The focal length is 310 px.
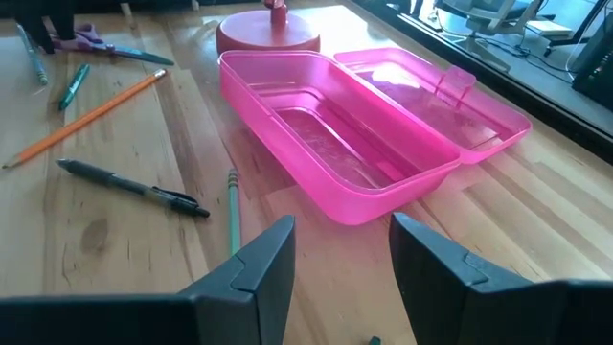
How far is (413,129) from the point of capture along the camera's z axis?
292 millimetres

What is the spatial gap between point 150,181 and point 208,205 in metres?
0.055

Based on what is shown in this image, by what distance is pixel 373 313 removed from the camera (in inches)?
7.56

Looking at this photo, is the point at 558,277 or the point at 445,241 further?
the point at 558,277

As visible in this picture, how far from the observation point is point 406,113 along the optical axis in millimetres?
298

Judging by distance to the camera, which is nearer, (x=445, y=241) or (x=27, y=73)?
(x=445, y=241)

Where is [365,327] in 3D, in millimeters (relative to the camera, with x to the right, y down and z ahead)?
(32, 92, 186)

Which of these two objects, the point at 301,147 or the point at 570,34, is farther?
the point at 570,34

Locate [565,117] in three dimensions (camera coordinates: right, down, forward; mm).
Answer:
(290, -64, 353)

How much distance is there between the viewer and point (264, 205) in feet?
0.801

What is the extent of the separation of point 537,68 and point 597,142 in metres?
2.912

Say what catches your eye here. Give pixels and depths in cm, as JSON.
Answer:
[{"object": "green pencil", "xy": [234, 211], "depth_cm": 23.4}, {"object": "orange pencil", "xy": [86, 117], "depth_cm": 29.5}, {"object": "black pen", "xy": [133, 188], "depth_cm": 23.9}]

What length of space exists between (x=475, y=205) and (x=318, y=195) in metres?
0.142

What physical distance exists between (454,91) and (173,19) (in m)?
0.426

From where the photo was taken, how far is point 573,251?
0.238 m

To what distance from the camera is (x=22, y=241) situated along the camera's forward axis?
205 mm

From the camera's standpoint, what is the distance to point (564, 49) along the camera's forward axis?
2.900 metres

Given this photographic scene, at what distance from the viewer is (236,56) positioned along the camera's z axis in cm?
32.4
